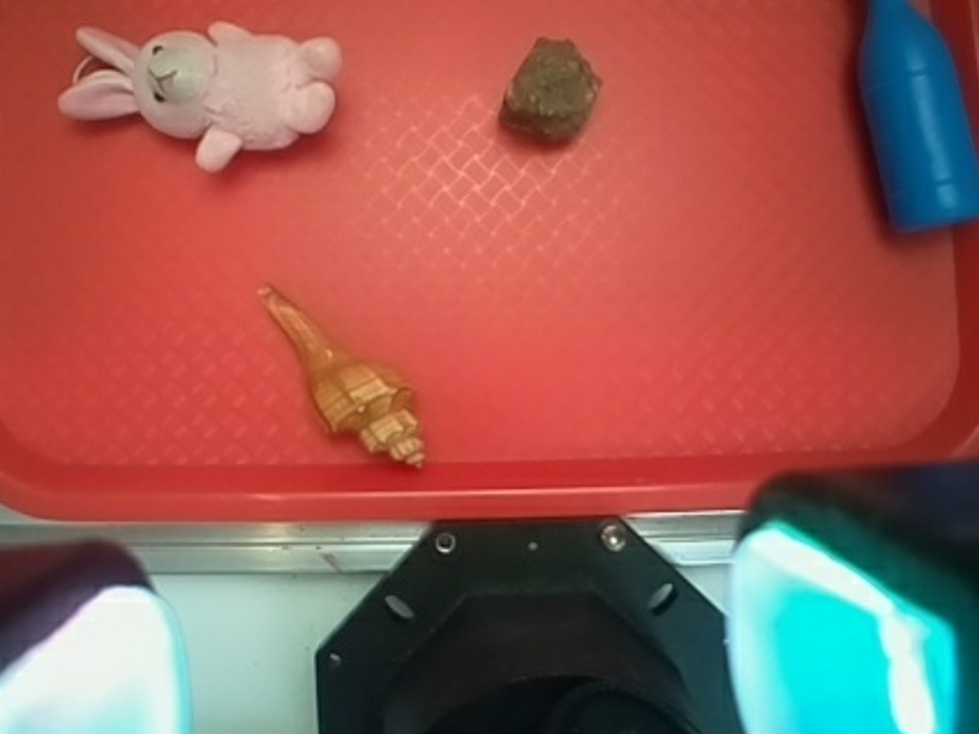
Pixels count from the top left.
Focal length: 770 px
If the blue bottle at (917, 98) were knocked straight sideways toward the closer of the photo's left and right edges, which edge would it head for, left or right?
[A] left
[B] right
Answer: [B]
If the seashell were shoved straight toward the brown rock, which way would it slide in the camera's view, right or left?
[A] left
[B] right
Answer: [B]
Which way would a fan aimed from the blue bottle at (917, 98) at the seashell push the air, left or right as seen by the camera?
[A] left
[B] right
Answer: [A]
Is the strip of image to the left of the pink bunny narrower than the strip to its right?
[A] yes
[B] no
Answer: [A]
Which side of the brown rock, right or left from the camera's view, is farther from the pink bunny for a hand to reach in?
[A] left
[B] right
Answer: [B]
